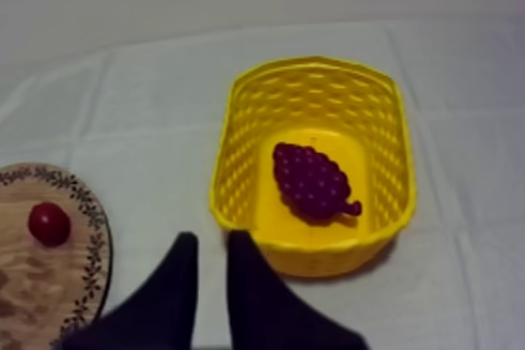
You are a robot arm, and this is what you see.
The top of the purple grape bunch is 4.8 centimetres above the table.
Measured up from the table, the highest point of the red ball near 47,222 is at 4.6 centimetres.
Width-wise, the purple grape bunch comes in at 6.5 centimetres.
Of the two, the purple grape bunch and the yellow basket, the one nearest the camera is the purple grape bunch.
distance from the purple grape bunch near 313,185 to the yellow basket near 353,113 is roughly 11.8 centimetres
